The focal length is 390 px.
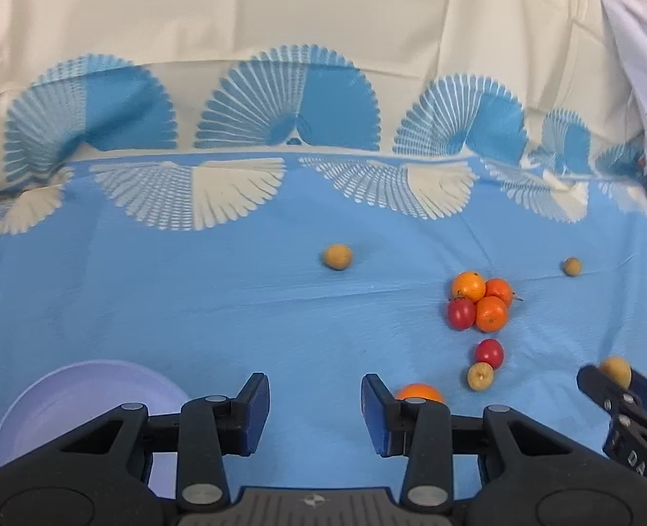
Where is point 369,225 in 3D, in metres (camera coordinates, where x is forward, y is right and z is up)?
(0.454, 0.054, 0.045)

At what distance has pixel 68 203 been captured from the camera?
0.399m

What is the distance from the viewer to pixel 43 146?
38.6 cm

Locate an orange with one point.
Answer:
[418, 391]

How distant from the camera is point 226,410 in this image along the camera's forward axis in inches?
3.85

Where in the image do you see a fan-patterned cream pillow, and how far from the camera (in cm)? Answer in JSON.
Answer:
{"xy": [276, 49], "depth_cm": 44.6}

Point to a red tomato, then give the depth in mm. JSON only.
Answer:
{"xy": [461, 313], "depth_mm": 365}

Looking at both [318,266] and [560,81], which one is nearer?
[318,266]

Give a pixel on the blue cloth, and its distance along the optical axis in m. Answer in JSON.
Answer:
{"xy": [173, 306], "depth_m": 0.342}

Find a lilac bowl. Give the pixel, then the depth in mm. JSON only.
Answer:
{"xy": [86, 404], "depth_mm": 250}

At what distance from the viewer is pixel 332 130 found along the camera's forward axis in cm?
53.6

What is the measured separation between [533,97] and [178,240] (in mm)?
621

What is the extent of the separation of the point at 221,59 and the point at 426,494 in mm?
501

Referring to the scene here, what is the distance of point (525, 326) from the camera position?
0.381 m

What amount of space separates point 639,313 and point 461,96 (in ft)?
1.413

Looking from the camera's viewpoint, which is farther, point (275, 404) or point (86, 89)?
point (86, 89)

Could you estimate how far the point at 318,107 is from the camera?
0.511 meters

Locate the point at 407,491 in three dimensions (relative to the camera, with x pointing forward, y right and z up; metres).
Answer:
(0.059, 0.015, -0.041)

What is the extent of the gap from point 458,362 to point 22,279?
46.0cm

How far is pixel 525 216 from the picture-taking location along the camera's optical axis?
0.532m

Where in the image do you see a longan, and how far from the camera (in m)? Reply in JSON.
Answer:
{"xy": [480, 376], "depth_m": 0.316}

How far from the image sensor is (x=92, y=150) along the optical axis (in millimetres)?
431

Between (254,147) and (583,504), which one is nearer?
(583,504)
